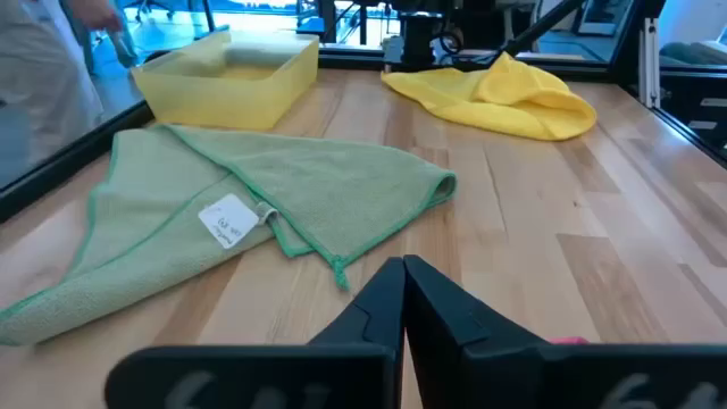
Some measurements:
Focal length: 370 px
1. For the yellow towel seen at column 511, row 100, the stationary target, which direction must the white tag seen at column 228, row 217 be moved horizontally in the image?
Right
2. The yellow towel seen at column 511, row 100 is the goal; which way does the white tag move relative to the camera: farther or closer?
Farther
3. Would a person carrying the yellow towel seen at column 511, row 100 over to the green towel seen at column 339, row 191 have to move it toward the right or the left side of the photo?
Left
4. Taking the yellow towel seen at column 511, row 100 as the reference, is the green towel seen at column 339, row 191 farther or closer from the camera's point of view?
Closer
